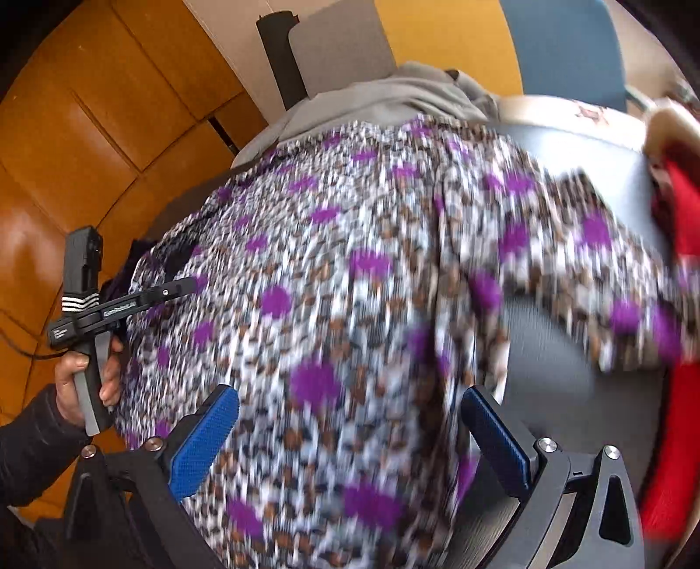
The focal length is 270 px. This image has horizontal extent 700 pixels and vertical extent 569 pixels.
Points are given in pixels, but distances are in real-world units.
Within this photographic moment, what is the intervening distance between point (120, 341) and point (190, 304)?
94mm

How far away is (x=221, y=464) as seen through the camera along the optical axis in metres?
0.16

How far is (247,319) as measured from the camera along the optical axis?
8.52 inches

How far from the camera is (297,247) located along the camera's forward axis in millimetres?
238

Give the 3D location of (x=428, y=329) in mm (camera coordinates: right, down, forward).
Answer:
(46, 13, 153)

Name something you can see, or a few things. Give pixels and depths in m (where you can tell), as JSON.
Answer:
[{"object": "bright red cloth", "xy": [674, 210]}, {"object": "folded grey sweatshirt", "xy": [394, 96], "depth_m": 0.517}, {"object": "dark padded sleeve", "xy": [31, 447]}, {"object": "cream cushion", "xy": [569, 114]}]

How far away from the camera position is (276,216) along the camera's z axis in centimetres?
28.4

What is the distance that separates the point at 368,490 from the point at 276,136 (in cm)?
91.6

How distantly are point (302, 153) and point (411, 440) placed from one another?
1.279 ft

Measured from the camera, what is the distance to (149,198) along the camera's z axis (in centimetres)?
79.0

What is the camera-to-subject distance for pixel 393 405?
14.1 cm

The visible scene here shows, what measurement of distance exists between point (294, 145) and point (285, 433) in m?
0.40

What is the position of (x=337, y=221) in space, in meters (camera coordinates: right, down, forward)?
(-0.010, -0.077, 0.235)

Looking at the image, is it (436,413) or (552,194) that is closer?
(436,413)

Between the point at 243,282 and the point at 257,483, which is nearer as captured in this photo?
the point at 257,483

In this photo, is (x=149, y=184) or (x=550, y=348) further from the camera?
(x=149, y=184)

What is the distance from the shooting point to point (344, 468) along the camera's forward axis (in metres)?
0.13

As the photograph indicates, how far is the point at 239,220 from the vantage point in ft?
1.06
